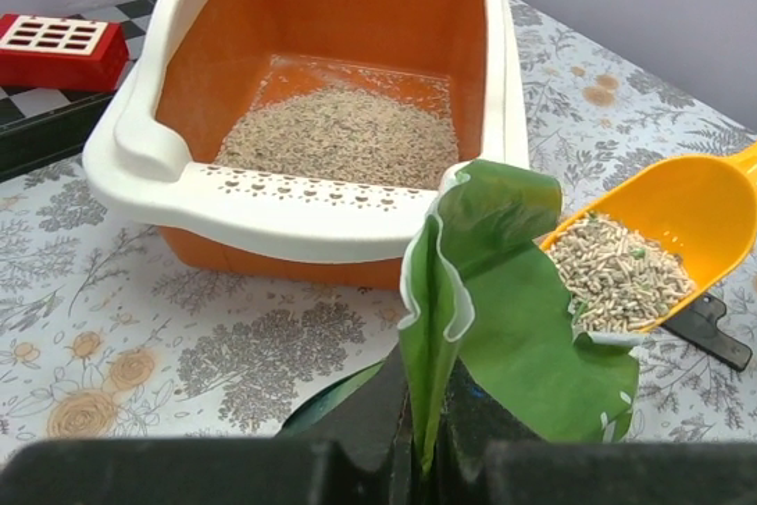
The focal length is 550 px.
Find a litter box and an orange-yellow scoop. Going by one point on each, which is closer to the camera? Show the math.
Litter box: pixel (254, 17), depth ~ 55.0 cm
Orange-yellow scoop: pixel (696, 205), depth ~ 25.2 cm
Depths: 25.2 < 55.0
Closer: orange-yellow scoop
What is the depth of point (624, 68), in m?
0.712
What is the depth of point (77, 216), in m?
0.441
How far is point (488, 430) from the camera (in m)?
0.082
